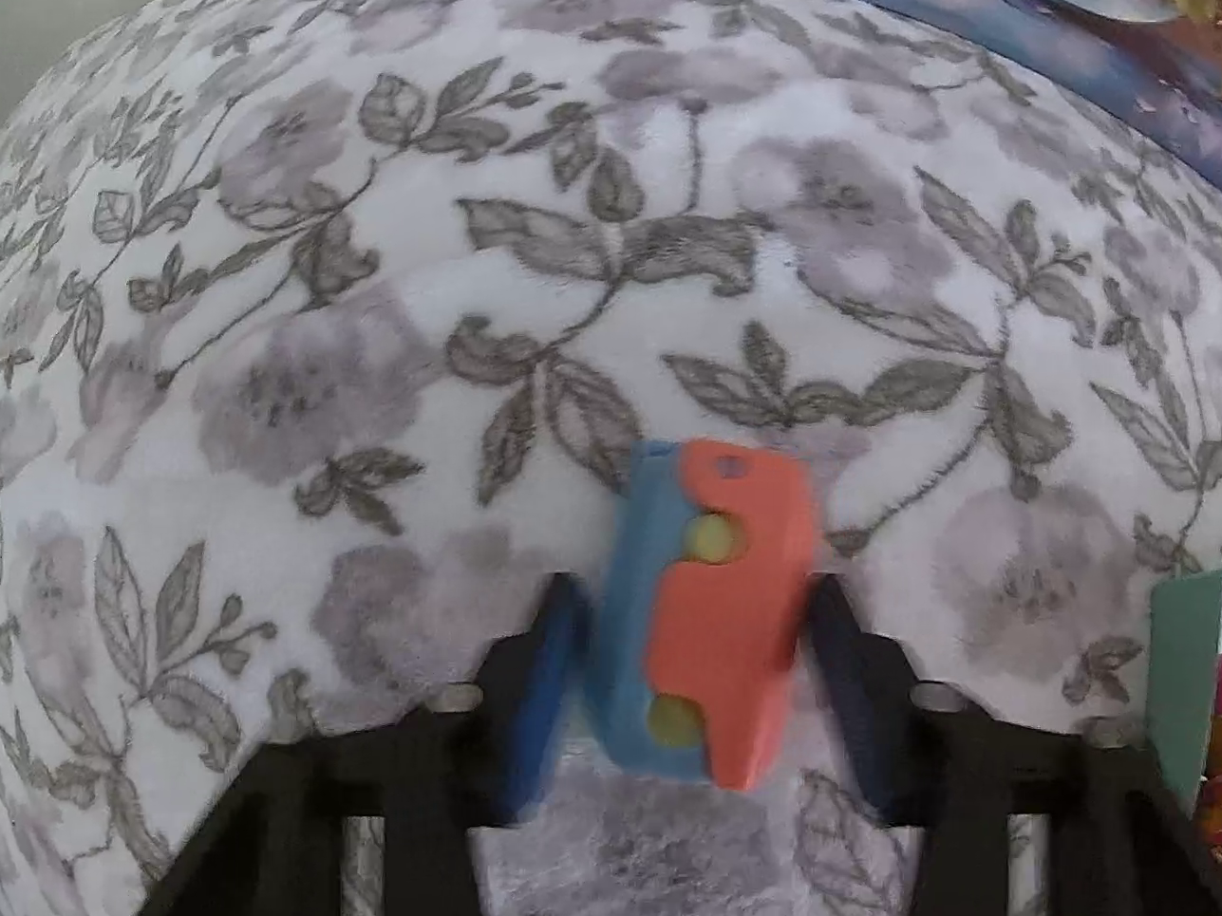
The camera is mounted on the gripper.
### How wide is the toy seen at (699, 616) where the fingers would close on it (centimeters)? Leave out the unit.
3.9

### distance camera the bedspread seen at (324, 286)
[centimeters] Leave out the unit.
14.3

